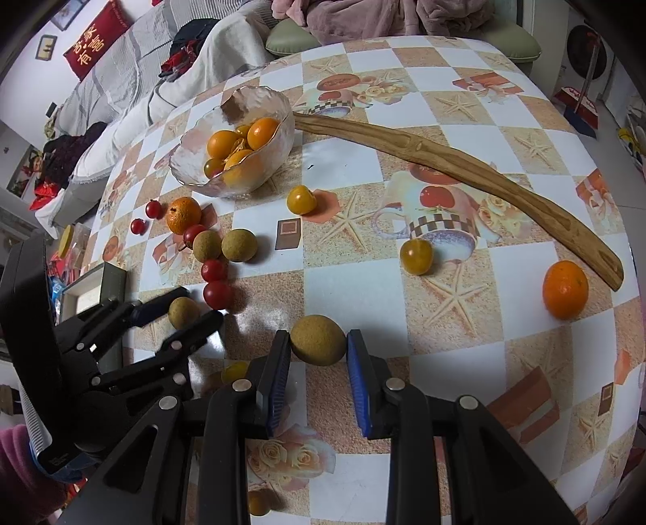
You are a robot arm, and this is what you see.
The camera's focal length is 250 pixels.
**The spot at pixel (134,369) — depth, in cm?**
10.9

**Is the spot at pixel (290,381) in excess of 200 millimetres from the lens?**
no

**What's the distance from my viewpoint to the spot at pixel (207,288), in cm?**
17.0

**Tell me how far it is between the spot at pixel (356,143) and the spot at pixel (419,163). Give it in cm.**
6.1

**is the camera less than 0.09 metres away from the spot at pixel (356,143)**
no

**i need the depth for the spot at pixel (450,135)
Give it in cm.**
17.3

